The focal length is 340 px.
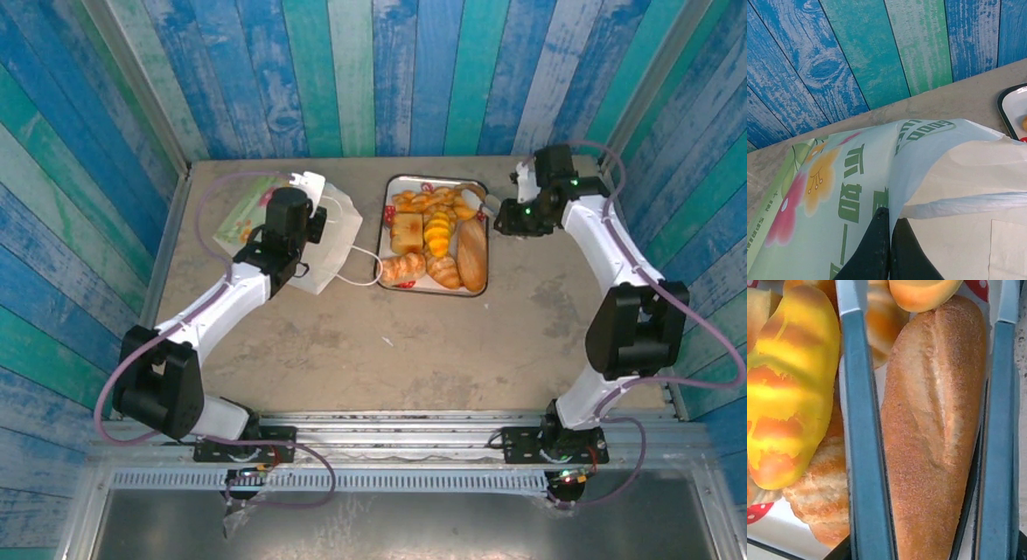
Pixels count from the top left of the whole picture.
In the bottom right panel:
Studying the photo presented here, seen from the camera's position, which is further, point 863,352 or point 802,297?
point 802,297

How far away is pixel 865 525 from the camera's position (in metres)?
0.077

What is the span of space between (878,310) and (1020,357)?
4.07 inches

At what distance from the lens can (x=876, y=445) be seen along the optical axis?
0.083 metres

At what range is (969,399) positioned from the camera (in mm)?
195

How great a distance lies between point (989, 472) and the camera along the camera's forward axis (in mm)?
78

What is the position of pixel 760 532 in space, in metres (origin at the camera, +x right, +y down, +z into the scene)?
(-0.106, 0.096, 0.296)

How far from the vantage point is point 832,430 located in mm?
244

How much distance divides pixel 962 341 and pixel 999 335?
116 mm

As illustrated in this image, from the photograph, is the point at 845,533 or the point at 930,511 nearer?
the point at 930,511

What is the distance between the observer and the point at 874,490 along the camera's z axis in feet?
0.260

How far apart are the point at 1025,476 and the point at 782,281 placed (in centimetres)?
25.2

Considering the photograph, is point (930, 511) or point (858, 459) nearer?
point (858, 459)

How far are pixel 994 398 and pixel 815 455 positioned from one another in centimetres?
17.1

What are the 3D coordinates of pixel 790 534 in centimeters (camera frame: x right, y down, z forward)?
(-8.0, 9.7, 29.1)

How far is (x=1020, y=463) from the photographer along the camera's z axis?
226 mm

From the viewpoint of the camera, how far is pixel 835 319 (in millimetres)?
217
